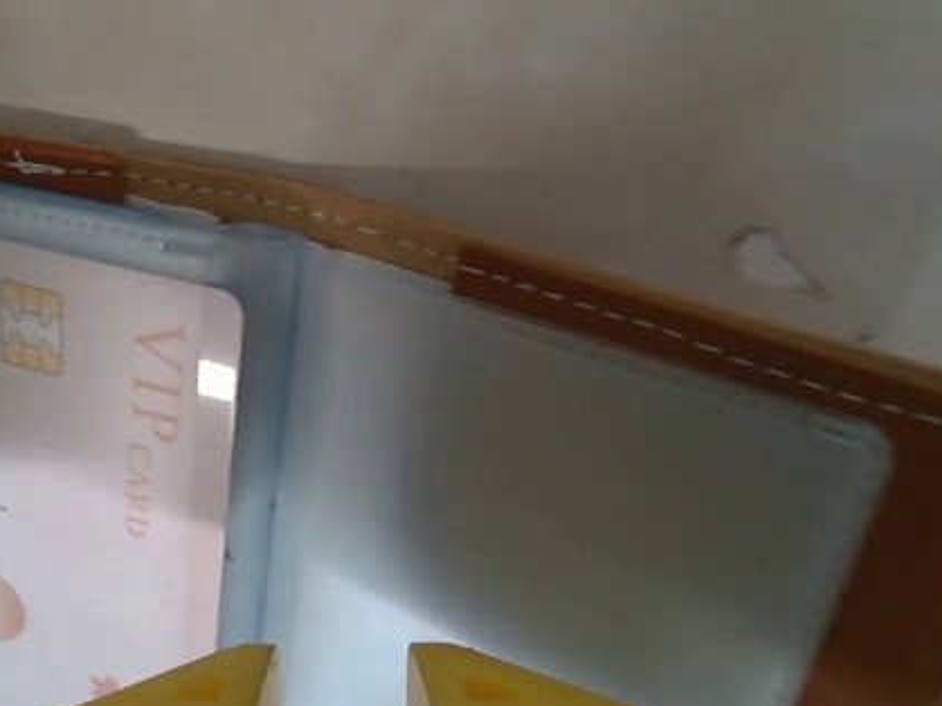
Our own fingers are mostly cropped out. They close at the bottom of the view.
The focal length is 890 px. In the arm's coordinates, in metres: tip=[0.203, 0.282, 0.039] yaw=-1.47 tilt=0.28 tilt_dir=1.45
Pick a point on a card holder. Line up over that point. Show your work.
Card holder: at (767, 533)
Spot straight below the gripper: (380, 591)
Offset right in the image ≈ 0.040 m
Offset up in the image ≈ 0.019 m
Image right, in the arm's axes = (cos(yaw), sin(yaw)) = (cos(-1.47), sin(-1.47)) = (0.101, -0.995)
Image up, in the arm's axes = (-sin(yaw), cos(yaw)) = (0.995, 0.101)
Move = offset right × image right + offset up × image up = 0.040 × (0.101, -0.995) + 0.019 × (0.995, 0.101) = (0.023, -0.038) m
Goal = tip + move = (0.203, 0.282) + (0.023, -0.038) = (0.226, 0.244) m
Length of the move = √(0.023² + (-0.038)²) = 0.044 m
Lined up to begin with (within 0.02 m)? 0.044 ≥ 0.02, so no
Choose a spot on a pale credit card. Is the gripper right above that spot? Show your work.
Pale credit card: at (37, 396)
Spot straight below the gripper: (380, 591)
Offset right in the image ≈ -0.044 m
Offset up in the image ≈ 0.021 m
Image right, in the arm's axes = (cos(yaw), sin(yaw)) = (cos(-1.47), sin(-1.47)) = (0.101, -0.995)
Image up, in the arm's axes = (-sin(yaw), cos(yaw)) = (0.995, 0.101)
Move = offset right × image right + offset up × image up = -0.044 × (0.101, -0.995) + 0.021 × (0.995, 0.101) = (0.016, 0.046) m
Goal = tip + move = (0.203, 0.282) + (0.016, 0.046) = (0.219, 0.328) m
Length of the move = √(0.016² + 0.046²) = 0.049 m
Lined up (within 0.02 m)? 0.049 ≥ 0.02, so no
